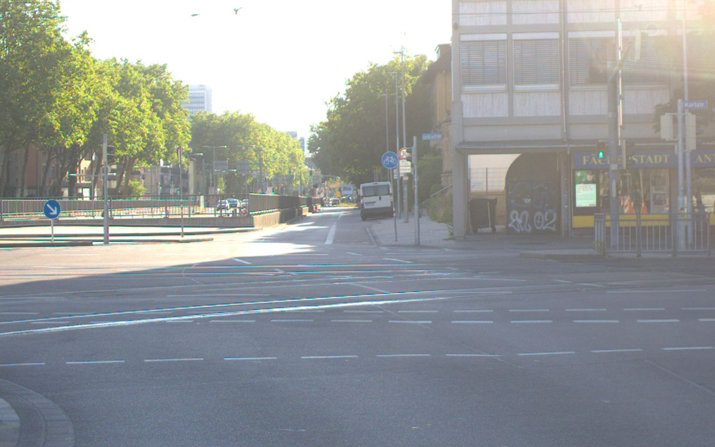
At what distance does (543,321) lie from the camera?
61.8ft

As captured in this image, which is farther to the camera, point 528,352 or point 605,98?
point 605,98

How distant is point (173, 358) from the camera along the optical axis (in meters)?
15.0

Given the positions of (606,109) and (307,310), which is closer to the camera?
(307,310)

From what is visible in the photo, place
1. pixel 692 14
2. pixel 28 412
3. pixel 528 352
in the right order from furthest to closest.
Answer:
pixel 692 14, pixel 528 352, pixel 28 412

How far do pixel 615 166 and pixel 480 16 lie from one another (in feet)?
22.6

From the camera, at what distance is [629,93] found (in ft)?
164

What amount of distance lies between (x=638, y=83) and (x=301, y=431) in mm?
45610

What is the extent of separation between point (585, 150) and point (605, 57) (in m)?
3.71

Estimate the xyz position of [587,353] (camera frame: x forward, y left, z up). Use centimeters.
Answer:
(1552, -218, -122)

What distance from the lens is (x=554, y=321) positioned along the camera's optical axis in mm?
18846

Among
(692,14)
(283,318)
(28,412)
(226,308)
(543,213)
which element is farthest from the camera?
(543,213)

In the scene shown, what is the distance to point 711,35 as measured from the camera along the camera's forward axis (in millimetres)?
54373

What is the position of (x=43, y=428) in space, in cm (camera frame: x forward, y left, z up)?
(1062, 203, -132)

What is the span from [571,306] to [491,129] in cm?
3456

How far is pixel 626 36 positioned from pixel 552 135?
4083mm

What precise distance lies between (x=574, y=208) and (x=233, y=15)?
27.2m

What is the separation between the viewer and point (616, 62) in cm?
5496

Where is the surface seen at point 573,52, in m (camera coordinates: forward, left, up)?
(54.88, -7.22, 5.68)

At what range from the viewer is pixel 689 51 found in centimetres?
5271

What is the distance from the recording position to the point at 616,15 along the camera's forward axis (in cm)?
5479

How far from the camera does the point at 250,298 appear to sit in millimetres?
23501

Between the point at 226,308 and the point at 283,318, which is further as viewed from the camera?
the point at 226,308
